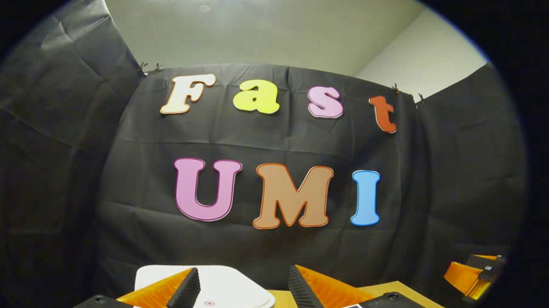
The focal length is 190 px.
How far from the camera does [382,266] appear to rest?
65.8 cm

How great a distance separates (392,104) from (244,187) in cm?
102.9

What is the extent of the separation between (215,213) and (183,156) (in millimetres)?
307

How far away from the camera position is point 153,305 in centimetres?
5.6

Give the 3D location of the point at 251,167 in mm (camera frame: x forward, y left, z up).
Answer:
(747, 91, -60)

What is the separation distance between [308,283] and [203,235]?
2.220ft

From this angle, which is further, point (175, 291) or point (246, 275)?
point (246, 275)

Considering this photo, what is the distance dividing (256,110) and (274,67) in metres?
0.37

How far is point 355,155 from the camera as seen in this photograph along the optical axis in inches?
32.32

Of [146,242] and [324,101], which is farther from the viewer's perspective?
[324,101]

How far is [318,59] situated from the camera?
1766 millimetres

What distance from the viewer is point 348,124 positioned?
0.87 meters

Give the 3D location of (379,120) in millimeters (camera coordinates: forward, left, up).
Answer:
(905, -571, 223)

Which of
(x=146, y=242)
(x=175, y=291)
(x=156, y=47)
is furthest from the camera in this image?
(x=156, y=47)

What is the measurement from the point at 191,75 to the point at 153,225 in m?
0.93

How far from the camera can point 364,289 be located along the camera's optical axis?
0.55 m

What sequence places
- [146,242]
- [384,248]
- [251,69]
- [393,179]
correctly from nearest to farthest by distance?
[146,242]
[384,248]
[393,179]
[251,69]

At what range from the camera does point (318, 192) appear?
2.432 feet

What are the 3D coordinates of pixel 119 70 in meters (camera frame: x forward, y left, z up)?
(0.612, 0.719, 0.521)

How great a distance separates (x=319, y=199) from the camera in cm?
73.5

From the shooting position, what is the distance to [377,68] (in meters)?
1.55

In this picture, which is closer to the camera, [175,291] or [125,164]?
[175,291]

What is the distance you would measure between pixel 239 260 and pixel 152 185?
52.8cm
